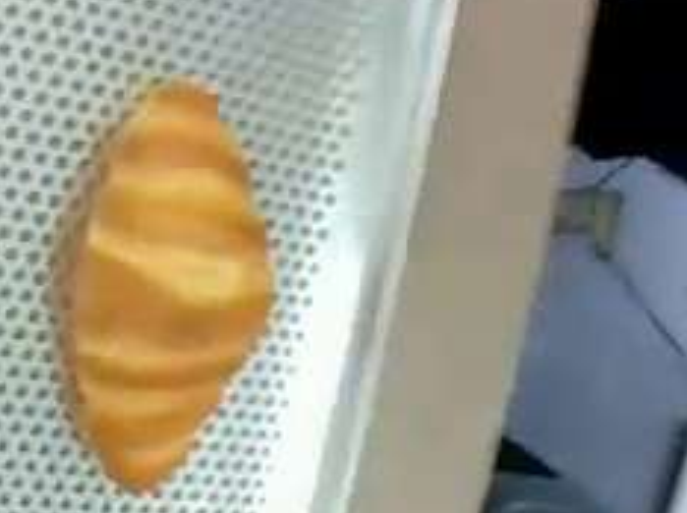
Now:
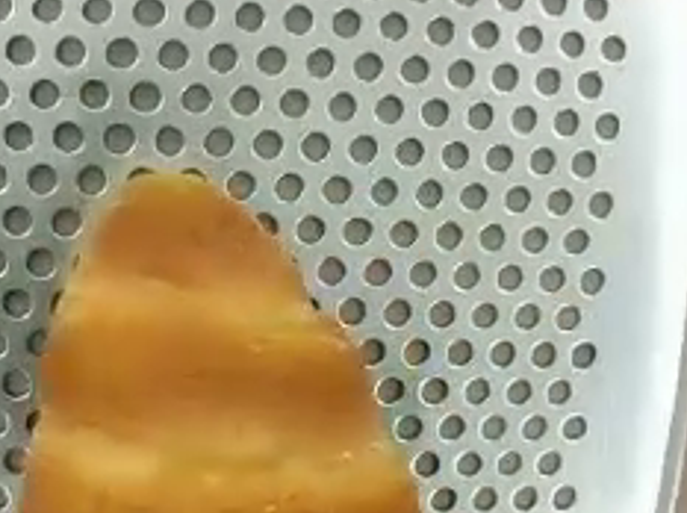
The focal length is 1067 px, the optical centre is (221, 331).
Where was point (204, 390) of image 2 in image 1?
[196, 160]
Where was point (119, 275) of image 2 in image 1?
[163, 112]
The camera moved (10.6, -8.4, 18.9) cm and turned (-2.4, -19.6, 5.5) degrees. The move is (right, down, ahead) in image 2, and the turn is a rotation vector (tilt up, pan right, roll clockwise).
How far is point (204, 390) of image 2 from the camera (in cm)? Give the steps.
In image 1: (196, 160)
Lens distortion: small
Corrected for the turn = (196, 160) rotated by (2.4, 19.6, -5.5) degrees = (554, 89)
Parallax in x = 554 - 204 = 350 px
Pixels from centre = 554 - 221 = 333 px
Depth = (focal length · move right - pixels from centre · move ahead) / parallax = (1067 · 10.6 - 333 · 18.9) / 350 = (11310.2 - 6293.7) / 350 = 5016.5 / 350 = 14.3 cm
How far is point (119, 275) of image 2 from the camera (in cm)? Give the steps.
In image 1: (163, 112)
Lens distortion: small
Corrected for the turn = (163, 112) rotated by (2.4, 19.6, -5.5) degrees = (513, 44)
Parallax in x = 513 - 119 = 394 px
Pixels from centre = 513 - 221 = 292 px
Depth = (focal length · move right - pixels from centre · move ahead) / parallax = (1067 · 10.6 - 292 · 18.9) / 394 = (11310.2 - 5518.8) / 394 = 5791.4 / 394 = 14.7 cm
